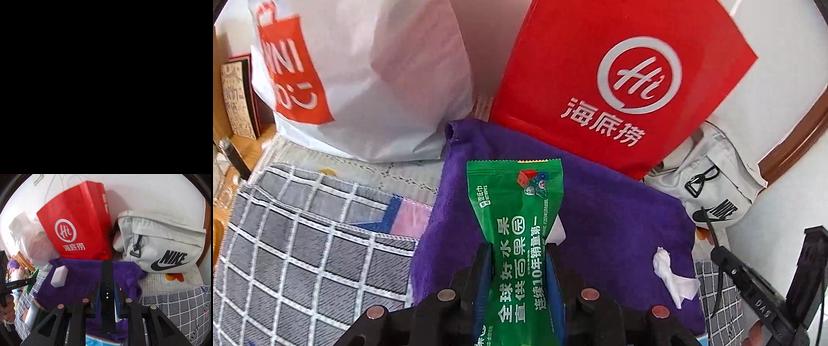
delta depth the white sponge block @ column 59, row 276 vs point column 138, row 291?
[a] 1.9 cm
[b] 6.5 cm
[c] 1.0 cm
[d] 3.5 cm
b
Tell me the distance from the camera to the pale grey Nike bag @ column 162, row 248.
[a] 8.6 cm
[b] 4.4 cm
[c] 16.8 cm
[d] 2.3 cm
c
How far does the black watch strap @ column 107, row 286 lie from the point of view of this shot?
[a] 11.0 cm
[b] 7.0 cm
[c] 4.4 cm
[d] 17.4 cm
a
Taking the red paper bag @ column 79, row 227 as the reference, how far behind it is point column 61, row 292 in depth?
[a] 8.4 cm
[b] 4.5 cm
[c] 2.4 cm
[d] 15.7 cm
b
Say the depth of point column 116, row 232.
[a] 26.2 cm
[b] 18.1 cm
a
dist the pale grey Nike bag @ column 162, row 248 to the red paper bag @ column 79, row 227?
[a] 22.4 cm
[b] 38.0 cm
a
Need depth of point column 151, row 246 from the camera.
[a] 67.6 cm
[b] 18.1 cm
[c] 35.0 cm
b
